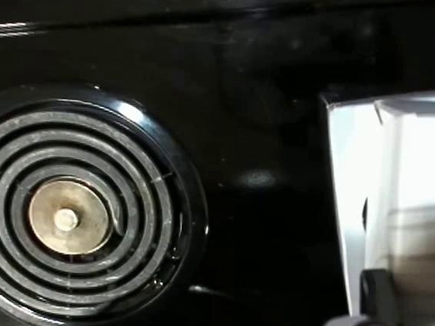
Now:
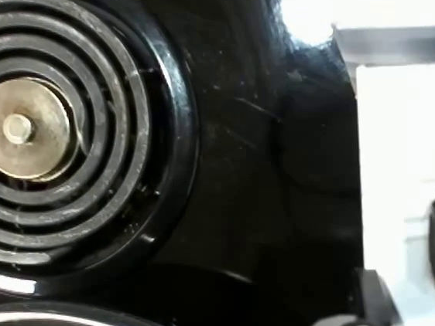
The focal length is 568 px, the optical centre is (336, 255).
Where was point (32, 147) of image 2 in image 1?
[78, 232]
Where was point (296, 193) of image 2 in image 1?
[283, 261]
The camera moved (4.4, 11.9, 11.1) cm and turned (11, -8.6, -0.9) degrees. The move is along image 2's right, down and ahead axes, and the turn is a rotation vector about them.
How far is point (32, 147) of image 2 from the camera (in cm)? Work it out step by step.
Same point in image 1: (78, 232)
Lens distortion: small
With the camera's turn undone = (78, 232) rotated by (-11, 8.6, 0.9) degrees = (173, 337)
Shift in y = 337 - 147 = 190 px
Pixels from centre = 337 - 255 = 82 px
Depth = (focal length * move down - pixels from centre * move ahead) / shift = (568 * 11.9 - 82 * 11.1) / 190 = (6759.2 - 910.2) / 190 = 5849 / 190 = 30.8 cm
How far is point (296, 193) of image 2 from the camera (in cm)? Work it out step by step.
Same point in image 1: (283, 261)
Lens distortion: small
With the camera's turn undone = (283, 261) rotated by (-11, 8.6, 0.9) degrees = (368, 372)
Shift in y = 372 - 193 = 179 px
Pixels from centre = 372 - 255 = 117 px
Depth = (focal length * move down - pixels from centre * move ahead) / shift = (568 * 11.9 - 117 * 11.1) / 179 = (6759.2 - 1298.7) / 179 = 5460.5 / 179 = 30.5 cm
